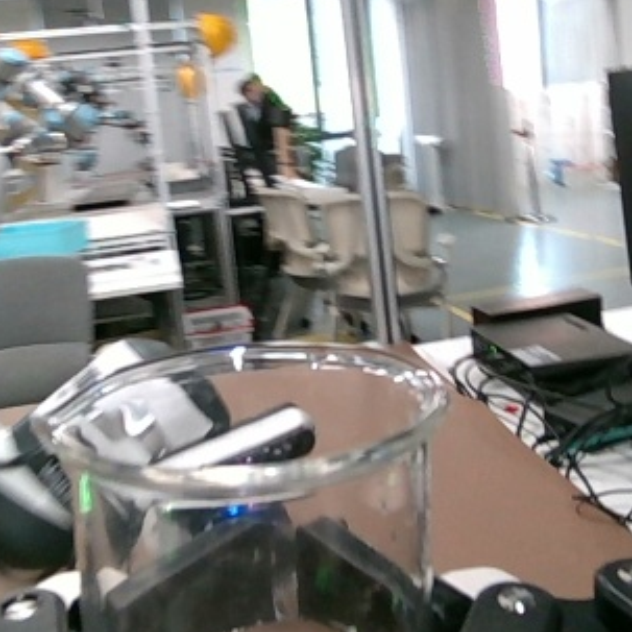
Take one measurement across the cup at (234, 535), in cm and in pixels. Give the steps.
Physical size ≈ 4.5 cm
Edge pixels: (76, 535), (426, 535)
Size in the image = 426 − 76 = 350 px
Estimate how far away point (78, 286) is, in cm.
223.5
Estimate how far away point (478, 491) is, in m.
0.891
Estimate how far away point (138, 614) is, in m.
0.094
